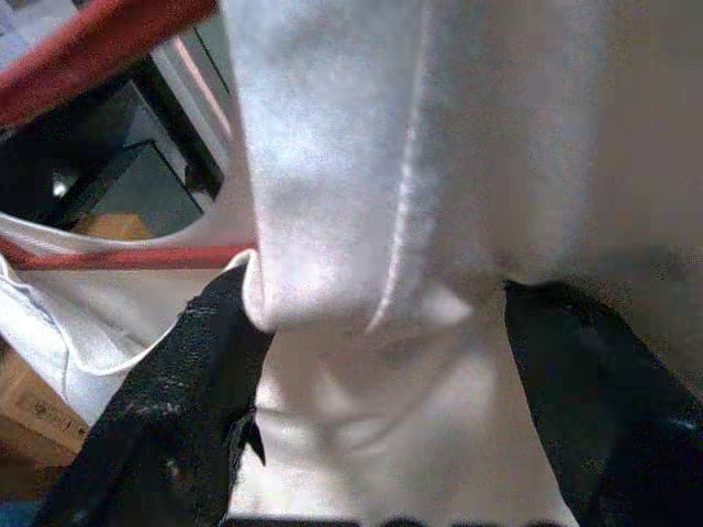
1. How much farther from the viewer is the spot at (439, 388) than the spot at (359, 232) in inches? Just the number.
2.0
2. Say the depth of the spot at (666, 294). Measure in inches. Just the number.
3.0
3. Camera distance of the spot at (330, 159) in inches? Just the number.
2.4
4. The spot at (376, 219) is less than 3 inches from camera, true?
yes
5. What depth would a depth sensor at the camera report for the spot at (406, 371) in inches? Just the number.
4.5
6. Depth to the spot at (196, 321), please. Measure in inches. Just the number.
2.8
